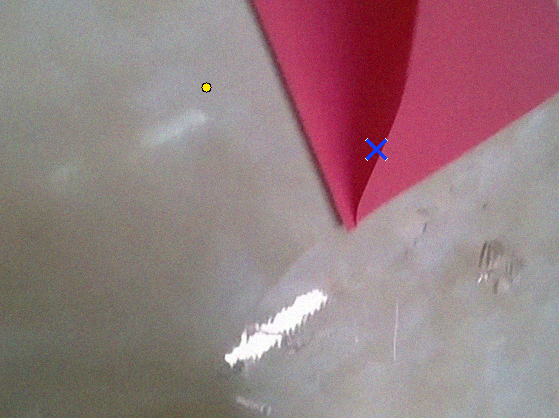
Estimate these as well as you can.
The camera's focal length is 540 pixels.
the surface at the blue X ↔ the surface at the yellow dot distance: 1.6 inches.
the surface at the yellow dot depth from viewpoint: 3.9 inches.
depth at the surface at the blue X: 4.7 inches.
